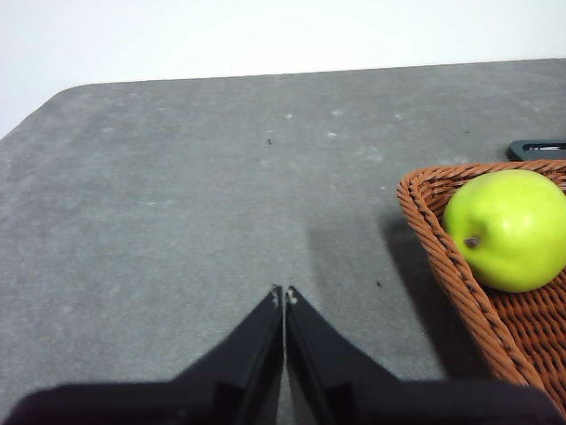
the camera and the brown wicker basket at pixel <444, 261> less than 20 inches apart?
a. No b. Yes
b

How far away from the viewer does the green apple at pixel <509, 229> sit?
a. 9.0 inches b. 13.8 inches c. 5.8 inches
a

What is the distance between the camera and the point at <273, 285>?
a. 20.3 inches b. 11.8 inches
b

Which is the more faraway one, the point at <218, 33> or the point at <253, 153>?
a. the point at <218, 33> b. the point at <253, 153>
a

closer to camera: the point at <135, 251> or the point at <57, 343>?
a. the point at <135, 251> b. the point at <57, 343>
b

